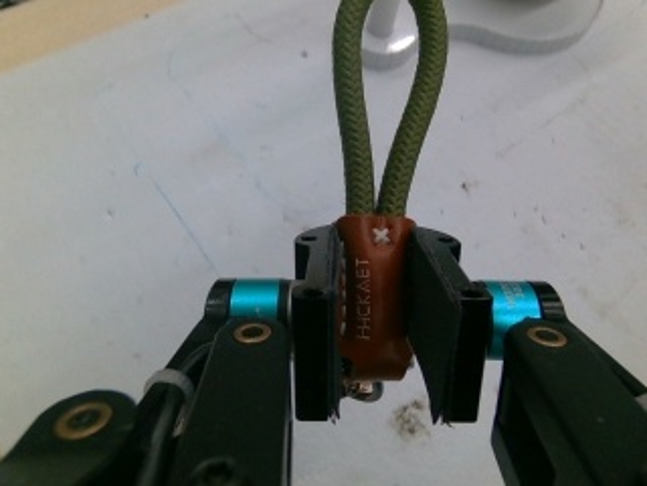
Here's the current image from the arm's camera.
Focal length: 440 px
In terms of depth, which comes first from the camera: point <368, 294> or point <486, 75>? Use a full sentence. Of point <368, 294> and point <486, 75>, the lower depth value goes to point <368, 294>.
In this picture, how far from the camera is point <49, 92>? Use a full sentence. Relative to the camera, point <49, 92> sits at a depth of 299 mm.
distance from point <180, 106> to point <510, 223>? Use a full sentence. A string stretched from point <180, 106> to point <510, 223> would measure 239 mm.
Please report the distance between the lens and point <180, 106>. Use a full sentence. The photo places point <180, 106> at a depth of 305 mm.
